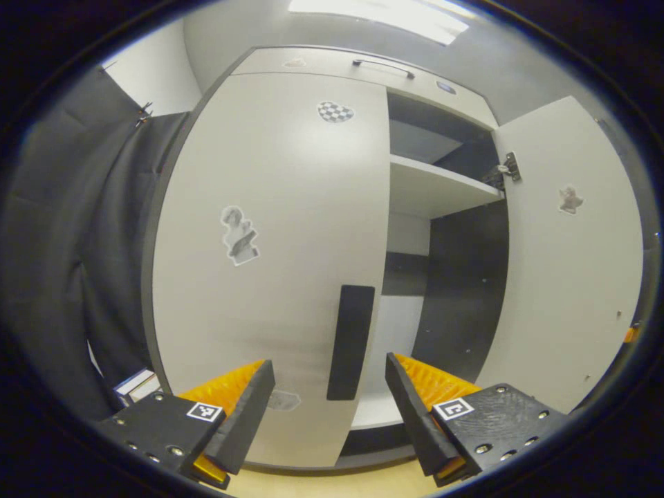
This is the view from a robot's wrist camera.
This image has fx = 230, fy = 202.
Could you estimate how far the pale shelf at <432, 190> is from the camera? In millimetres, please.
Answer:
About 355 millimetres.
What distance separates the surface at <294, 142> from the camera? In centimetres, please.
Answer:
About 22.4 centimetres.
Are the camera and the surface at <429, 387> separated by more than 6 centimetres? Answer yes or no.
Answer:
Yes.
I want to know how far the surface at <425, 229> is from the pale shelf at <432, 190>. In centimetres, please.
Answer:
About 24.8 centimetres.
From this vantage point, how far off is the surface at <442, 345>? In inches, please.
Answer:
About 17.4 inches.
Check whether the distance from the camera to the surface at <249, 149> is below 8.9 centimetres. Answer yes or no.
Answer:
No.
